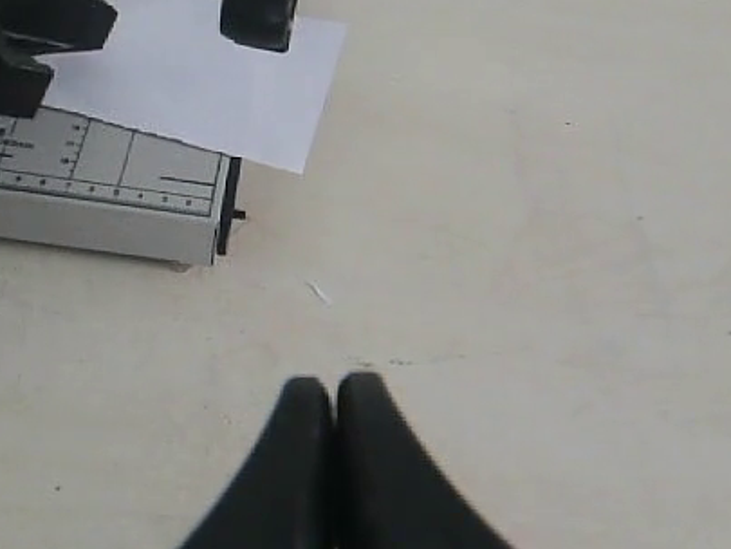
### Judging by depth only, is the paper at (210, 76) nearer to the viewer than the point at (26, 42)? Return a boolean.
False

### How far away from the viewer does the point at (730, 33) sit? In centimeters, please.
Estimated at 58.8 cm.

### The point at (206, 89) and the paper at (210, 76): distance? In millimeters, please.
Around 10 mm, point to point.

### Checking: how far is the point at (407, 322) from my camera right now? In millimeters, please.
That's 406 mm.

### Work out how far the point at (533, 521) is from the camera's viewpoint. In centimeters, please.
The depth is 36.2 cm.

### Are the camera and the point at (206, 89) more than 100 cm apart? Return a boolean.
False

